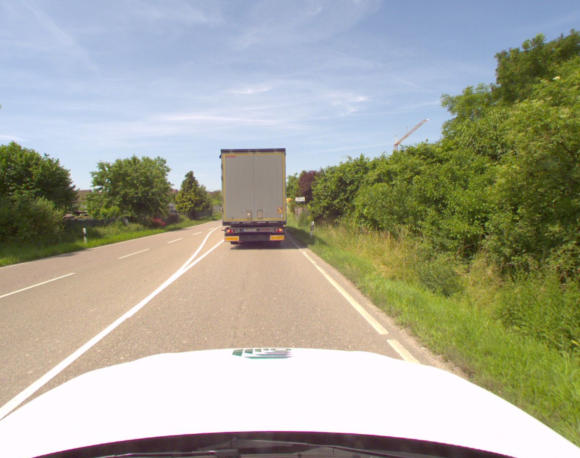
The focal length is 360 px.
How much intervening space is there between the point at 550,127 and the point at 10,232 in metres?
20.2

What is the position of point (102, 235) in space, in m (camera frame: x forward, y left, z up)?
(22.63, 12.23, -0.41)

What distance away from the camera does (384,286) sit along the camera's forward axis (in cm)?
683

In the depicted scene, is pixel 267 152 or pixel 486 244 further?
pixel 267 152

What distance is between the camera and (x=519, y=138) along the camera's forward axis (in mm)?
6391

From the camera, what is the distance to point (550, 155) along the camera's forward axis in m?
7.02

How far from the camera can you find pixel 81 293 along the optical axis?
22.2ft

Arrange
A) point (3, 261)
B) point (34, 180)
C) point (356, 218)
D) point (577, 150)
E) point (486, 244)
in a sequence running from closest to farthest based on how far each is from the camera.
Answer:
point (577, 150) → point (486, 244) → point (3, 261) → point (356, 218) → point (34, 180)

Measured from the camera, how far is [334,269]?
9.43 meters

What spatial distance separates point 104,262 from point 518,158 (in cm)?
1114

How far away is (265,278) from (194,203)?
157 ft

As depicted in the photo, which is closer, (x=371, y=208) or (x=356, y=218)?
(x=371, y=208)

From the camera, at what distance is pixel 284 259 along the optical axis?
37.3 feet

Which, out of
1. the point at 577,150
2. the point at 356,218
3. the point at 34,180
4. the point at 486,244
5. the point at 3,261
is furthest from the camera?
the point at 34,180

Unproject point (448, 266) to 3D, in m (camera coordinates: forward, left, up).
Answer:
(8.09, -3.30, -0.75)

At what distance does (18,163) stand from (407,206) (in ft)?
61.3

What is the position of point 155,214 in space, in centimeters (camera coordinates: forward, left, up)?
(3184, 1230, 133)

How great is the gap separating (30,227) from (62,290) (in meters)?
12.9

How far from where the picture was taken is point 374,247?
1273 cm

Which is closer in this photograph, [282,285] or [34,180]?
[282,285]

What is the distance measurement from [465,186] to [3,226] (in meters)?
19.1

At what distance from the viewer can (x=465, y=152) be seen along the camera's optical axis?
1143 cm

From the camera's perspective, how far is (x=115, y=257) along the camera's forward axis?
40.1 ft
